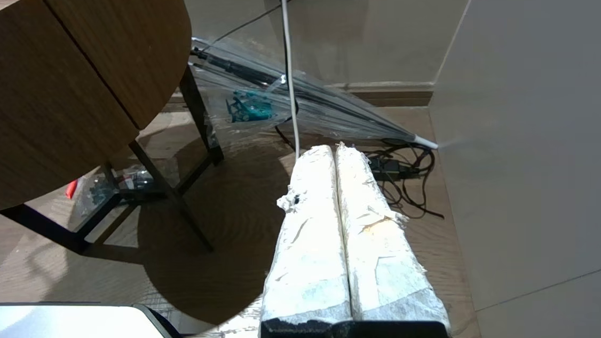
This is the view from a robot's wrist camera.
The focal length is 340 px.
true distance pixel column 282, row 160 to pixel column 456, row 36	45.9 centimetres.
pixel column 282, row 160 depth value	82.9 centimetres.
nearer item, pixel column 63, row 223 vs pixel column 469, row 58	Pixel column 469, row 58.
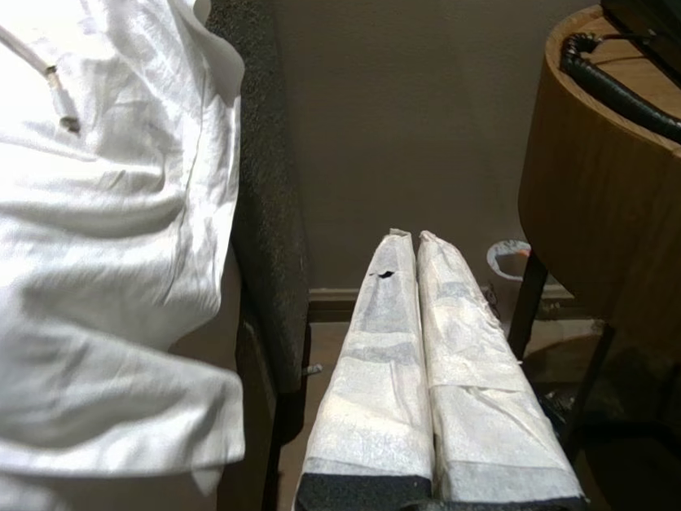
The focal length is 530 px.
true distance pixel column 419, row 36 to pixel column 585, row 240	39.0 centimetres.
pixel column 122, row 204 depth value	31.5 centimetres.
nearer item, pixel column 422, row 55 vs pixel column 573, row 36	Pixel column 573, row 36.
